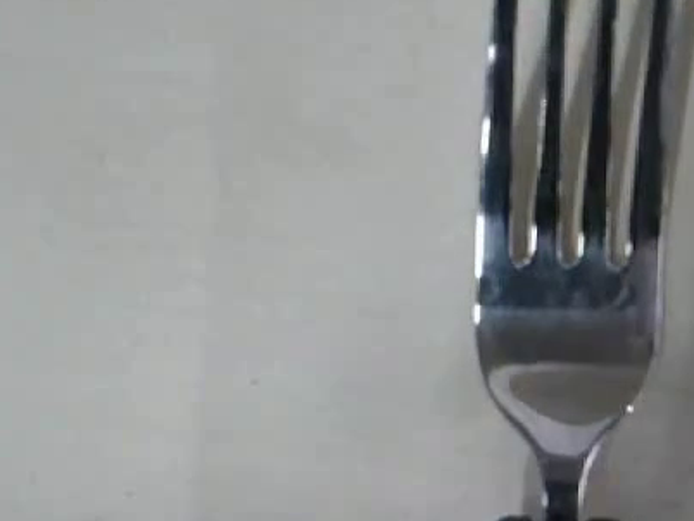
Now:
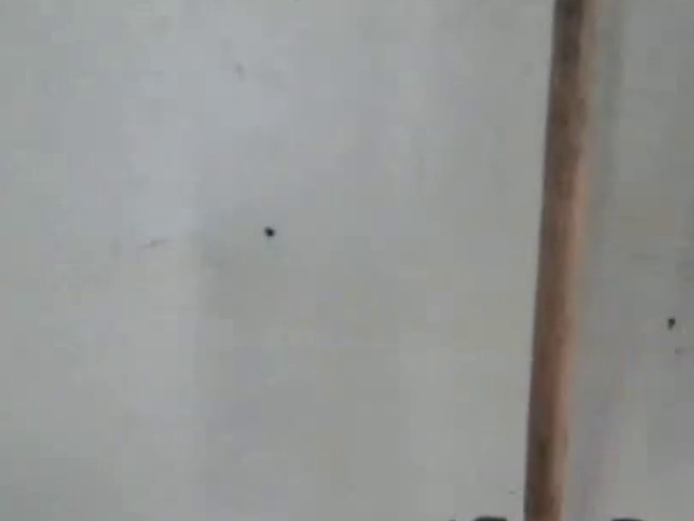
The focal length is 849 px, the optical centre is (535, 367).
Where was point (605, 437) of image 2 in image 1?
out of view
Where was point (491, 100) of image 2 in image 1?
out of view
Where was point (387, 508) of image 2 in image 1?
out of view
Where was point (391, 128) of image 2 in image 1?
out of view
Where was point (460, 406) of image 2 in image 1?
out of view
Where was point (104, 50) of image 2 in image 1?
out of view
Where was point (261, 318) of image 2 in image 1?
out of view
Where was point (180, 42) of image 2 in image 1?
out of view
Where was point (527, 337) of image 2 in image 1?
out of view
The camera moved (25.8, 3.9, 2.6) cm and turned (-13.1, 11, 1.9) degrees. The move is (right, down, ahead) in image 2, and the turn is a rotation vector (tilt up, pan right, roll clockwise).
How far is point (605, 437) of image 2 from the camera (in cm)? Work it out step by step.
Match in image 1: out of view, so can't triangulate
Depth by eye ≈ 15.2 cm
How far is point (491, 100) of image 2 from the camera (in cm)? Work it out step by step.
Match in image 1: out of view, so can't triangulate
Depth by eye ≈ 12.8 cm
